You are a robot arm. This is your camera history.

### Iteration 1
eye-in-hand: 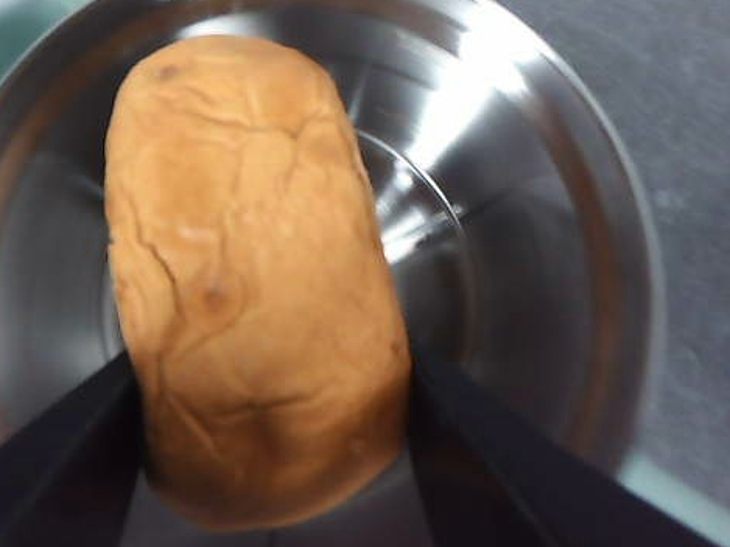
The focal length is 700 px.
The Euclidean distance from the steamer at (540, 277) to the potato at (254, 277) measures 3.4 inches.

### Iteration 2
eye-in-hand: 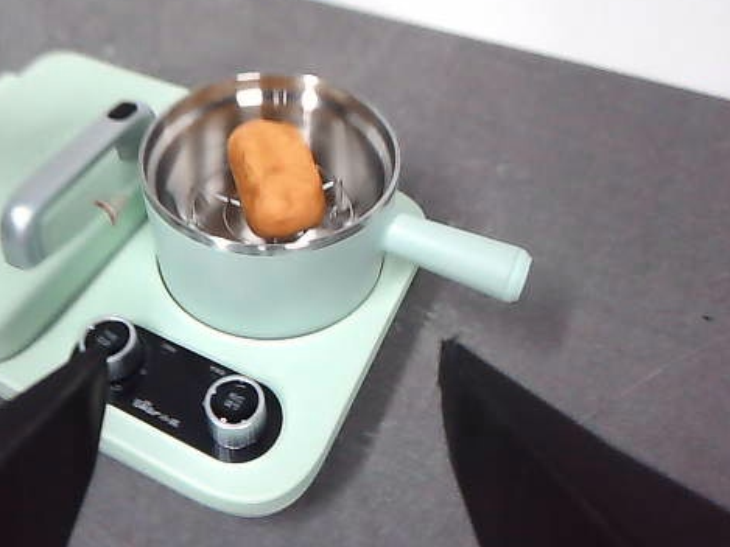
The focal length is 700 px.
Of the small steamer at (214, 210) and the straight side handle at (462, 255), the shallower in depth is the straight side handle.
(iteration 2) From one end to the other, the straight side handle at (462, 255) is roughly 3.2 inches.
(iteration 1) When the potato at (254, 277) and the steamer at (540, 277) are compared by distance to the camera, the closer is the potato.
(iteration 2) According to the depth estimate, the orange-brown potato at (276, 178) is 16.0 inches from the camera.
